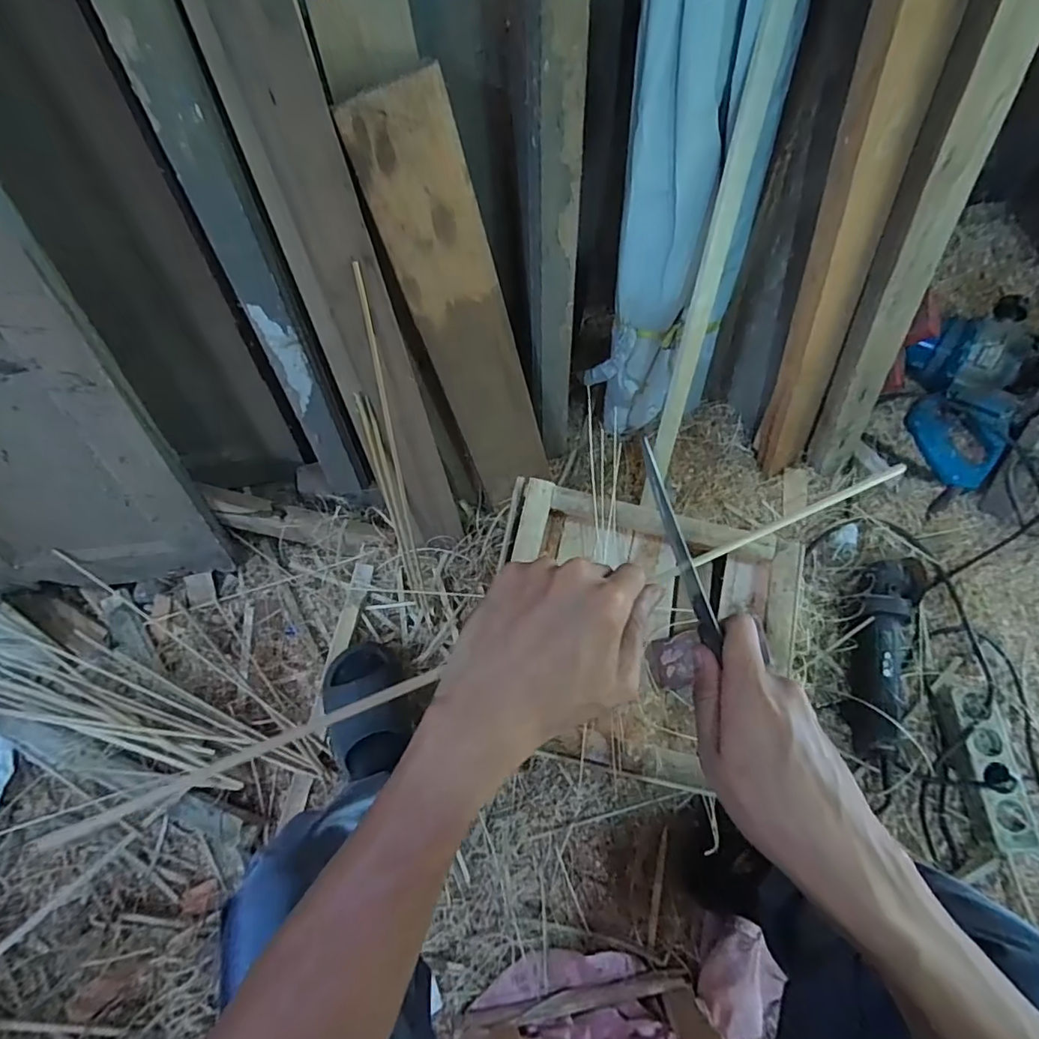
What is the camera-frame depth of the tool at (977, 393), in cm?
84.0
